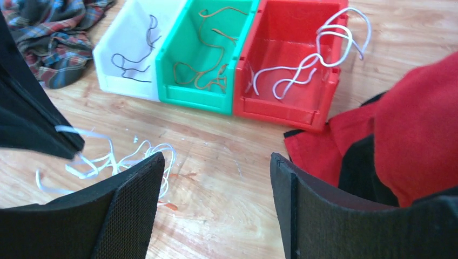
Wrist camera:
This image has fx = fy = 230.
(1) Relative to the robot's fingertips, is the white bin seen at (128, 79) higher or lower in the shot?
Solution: In the shot, the white bin seen at (128, 79) appears higher than the robot's fingertips.
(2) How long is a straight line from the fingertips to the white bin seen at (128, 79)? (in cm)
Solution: Around 28.3 centimetres, I'd say.
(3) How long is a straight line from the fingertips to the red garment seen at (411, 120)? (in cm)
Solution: Around 11.3 centimetres, I'd say.
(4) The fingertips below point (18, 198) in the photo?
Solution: No.
